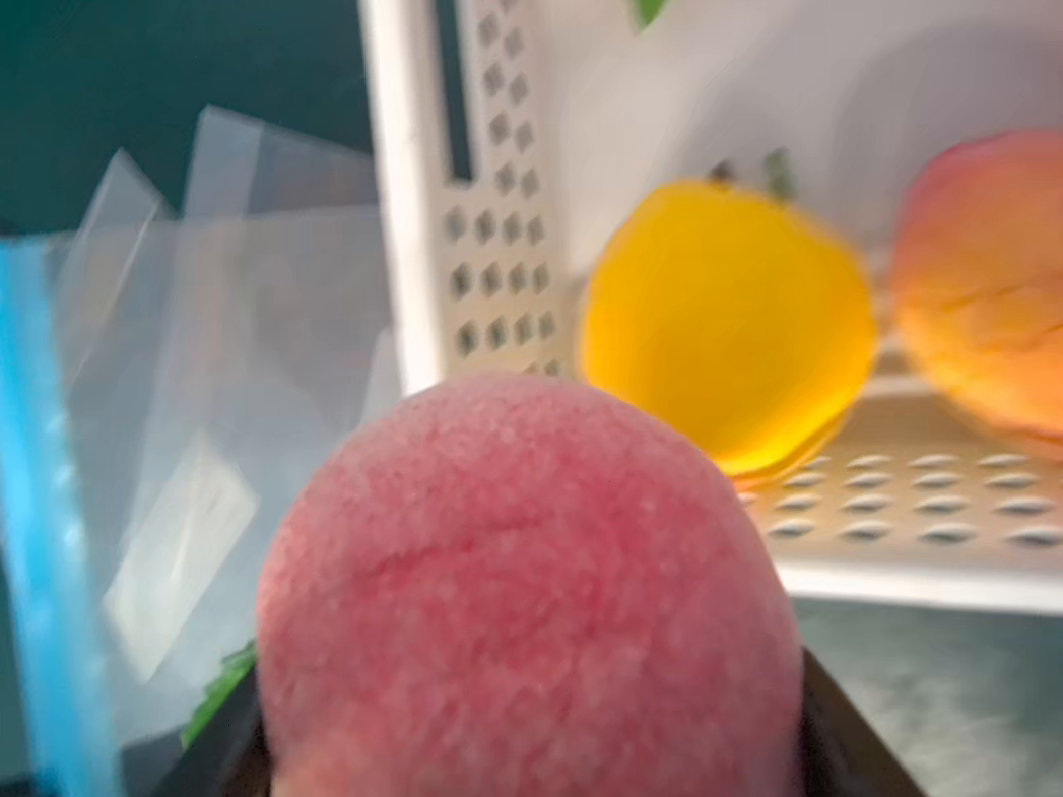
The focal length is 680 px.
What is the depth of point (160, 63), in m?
0.35
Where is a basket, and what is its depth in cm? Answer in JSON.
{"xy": [887, 19], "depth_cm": 19.4}
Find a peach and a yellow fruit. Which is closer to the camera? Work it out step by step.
Peach: pixel (529, 645), depth ≈ 6.6 cm
Yellow fruit: pixel (725, 315), depth ≈ 15.2 cm
Comparison: 6.6 < 15.2
Answer: peach
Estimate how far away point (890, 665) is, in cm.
20.1
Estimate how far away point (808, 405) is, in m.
0.15
